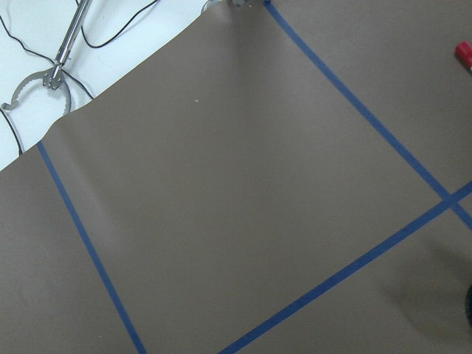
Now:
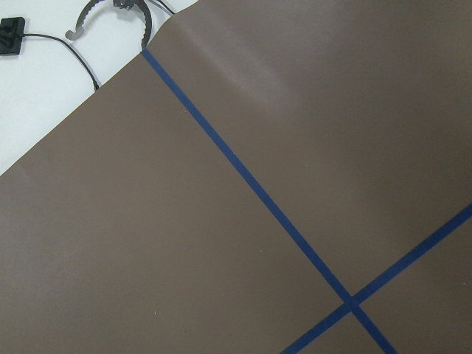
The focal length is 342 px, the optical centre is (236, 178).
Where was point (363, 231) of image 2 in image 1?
[181, 330]
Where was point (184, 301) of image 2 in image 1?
out of view
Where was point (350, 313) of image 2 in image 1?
out of view
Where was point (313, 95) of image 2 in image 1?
[162, 201]
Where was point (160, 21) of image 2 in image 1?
[80, 101]
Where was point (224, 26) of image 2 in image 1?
[104, 129]
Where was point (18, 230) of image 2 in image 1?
out of view
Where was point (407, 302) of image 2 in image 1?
out of view
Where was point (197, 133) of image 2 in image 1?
[67, 223]
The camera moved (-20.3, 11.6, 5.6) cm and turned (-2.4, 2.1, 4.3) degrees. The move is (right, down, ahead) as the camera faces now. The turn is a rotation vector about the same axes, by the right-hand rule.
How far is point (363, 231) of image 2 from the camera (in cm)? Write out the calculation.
In image 1: (181, 330)
Lens distortion: small
Corrected for the turn = (181, 330) rotated by (2.4, -2.1, -4.3) degrees = (180, 318)
Parallax in x = 180 - 363 = -183 px
Pixels from centre = 180 - 236 = -56 px
Depth = (focal length * move right - pixels from centre * move ahead) / parallax = (342 * (-20.3) - (-56) * 5.6) / (-183) = (-6942.6 - (-313.6)) / (-183) = -6629 / (-183) = 36.2 cm
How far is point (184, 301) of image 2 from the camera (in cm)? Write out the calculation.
In image 1: out of view, so can't triangulate
Depth ~ 39.3 cm
